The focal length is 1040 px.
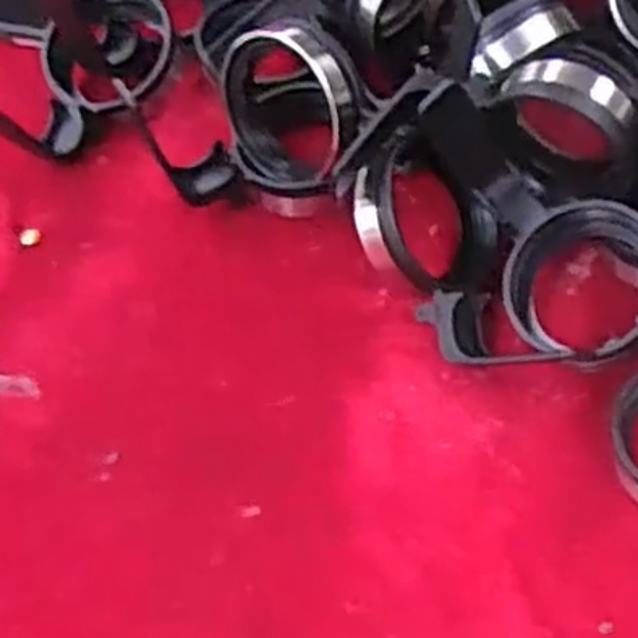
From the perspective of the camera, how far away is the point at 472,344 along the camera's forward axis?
1.542 feet

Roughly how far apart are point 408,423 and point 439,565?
72 millimetres

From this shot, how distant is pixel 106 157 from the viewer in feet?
1.899

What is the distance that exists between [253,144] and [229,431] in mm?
155

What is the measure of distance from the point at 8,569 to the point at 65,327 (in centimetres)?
13.2

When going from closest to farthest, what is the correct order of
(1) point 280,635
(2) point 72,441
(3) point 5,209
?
(1) point 280,635, (2) point 72,441, (3) point 5,209

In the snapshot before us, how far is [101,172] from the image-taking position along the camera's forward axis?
0.575 m

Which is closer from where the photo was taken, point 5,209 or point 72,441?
point 72,441

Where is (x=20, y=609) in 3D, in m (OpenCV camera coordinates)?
(-0.118, 0.116, 0.418)

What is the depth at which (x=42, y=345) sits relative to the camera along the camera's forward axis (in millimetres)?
516

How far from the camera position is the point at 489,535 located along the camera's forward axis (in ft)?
1.345

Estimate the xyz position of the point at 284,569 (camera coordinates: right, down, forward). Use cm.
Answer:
(-1.4, 10.2, 41.8)

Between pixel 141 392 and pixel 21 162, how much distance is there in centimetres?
16.2

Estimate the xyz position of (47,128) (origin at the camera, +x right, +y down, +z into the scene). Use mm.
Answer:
(-134, -92, 570)

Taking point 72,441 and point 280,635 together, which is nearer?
point 280,635

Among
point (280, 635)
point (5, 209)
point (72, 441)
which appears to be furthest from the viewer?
point (5, 209)

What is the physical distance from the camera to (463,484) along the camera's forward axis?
1.403 feet

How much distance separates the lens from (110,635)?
0.411 metres

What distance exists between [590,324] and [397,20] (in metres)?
0.195

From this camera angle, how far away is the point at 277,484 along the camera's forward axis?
1.465 feet

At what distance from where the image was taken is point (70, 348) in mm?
512

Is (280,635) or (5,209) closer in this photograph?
(280,635)

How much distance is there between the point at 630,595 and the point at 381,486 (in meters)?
0.114
